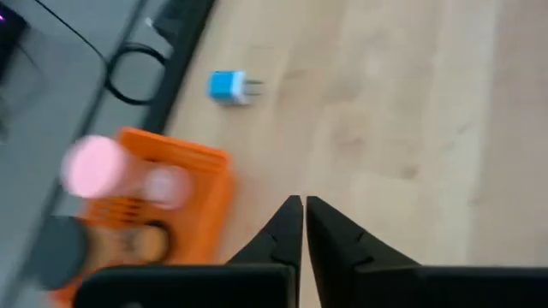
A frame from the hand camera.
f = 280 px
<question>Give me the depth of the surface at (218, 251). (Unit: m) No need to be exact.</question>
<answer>0.25m.</answer>
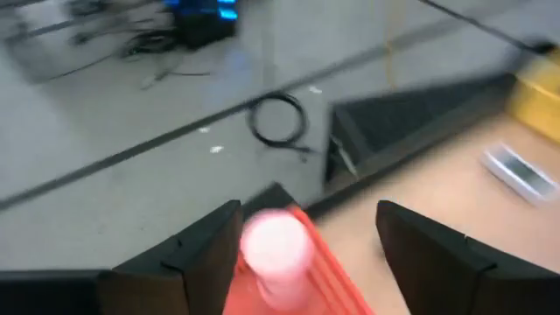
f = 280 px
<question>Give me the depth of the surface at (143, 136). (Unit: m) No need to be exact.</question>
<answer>1.57m.</answer>
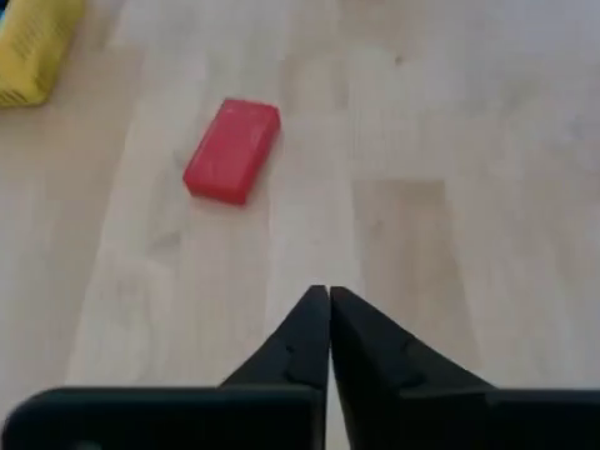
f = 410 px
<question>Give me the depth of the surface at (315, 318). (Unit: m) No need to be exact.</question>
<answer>0.08m.</answer>
